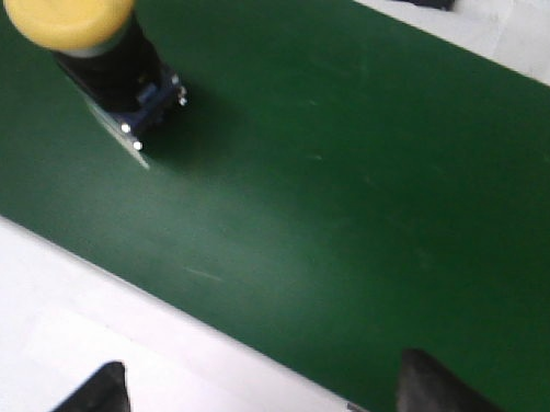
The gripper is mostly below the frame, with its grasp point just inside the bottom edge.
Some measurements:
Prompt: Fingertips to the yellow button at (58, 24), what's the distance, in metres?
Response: Estimated at 0.114 metres.

